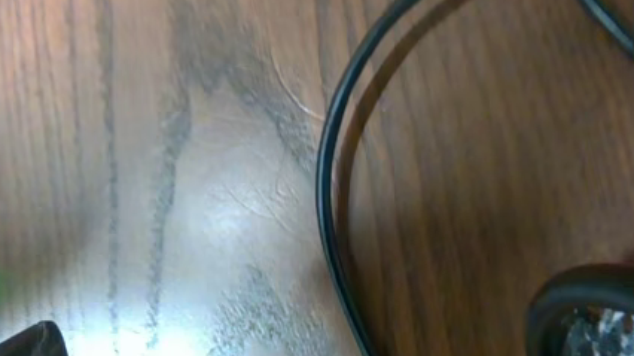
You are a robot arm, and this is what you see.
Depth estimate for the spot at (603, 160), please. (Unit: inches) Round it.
Roughly 5 inches
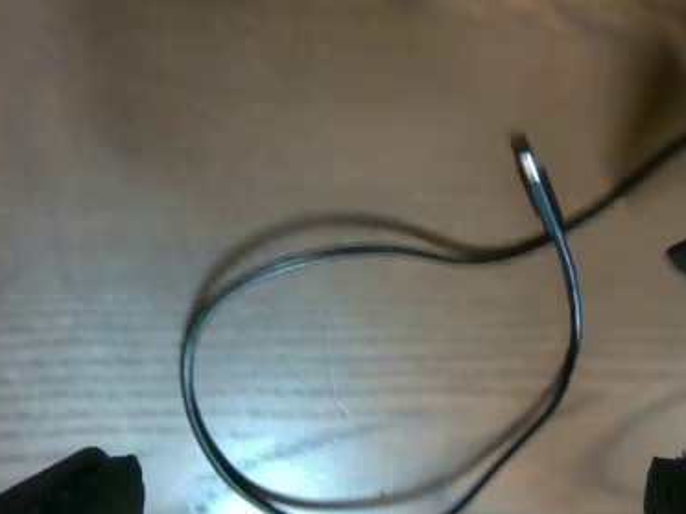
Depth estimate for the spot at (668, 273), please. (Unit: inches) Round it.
Roughly 12 inches
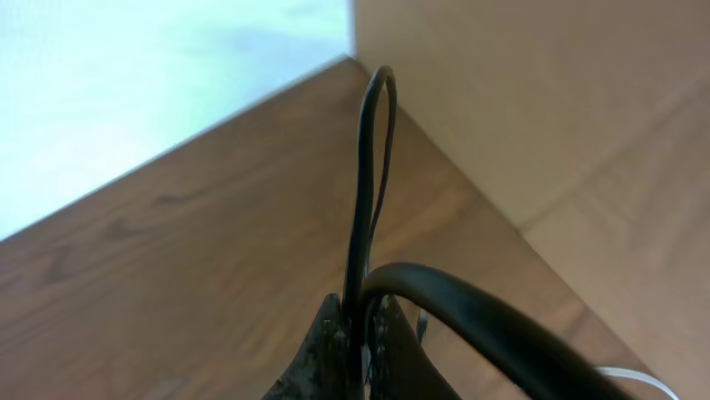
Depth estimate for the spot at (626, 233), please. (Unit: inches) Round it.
Roughly 14 inches
